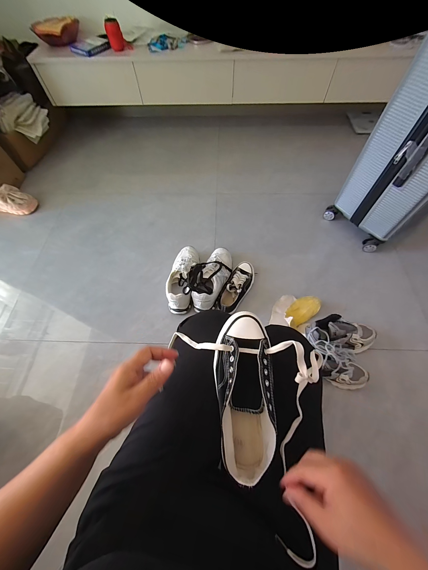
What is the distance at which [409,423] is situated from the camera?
71.6cm

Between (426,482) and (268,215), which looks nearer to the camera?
(426,482)

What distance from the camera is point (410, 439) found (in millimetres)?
703

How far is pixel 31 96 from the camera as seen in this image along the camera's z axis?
1313 millimetres

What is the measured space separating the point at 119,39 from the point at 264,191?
3.347 ft

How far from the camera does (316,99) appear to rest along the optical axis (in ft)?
4.22

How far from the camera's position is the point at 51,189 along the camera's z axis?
125.2cm

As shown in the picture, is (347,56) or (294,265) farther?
(347,56)

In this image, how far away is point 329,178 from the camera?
4.004 ft

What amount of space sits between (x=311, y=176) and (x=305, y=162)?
145mm

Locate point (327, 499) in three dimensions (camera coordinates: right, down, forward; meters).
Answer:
(0.118, 0.222, 0.235)

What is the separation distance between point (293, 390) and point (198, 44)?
64.15 inches

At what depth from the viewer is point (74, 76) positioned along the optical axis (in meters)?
1.21

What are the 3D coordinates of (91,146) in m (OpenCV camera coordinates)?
(-0.756, -0.858, 1.396)

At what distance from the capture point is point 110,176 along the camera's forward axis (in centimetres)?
130.6

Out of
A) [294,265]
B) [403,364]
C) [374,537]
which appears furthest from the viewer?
[294,265]

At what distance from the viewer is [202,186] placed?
125.1cm

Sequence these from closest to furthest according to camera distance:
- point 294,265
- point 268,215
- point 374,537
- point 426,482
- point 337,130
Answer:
point 374,537
point 426,482
point 294,265
point 268,215
point 337,130

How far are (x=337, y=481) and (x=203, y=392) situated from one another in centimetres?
19.6

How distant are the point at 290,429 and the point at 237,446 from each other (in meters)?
0.08

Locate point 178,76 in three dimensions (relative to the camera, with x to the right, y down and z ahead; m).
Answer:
(-0.195, -1.133, 1.227)

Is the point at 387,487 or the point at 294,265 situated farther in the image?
the point at 294,265

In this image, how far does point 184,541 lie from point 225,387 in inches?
7.14
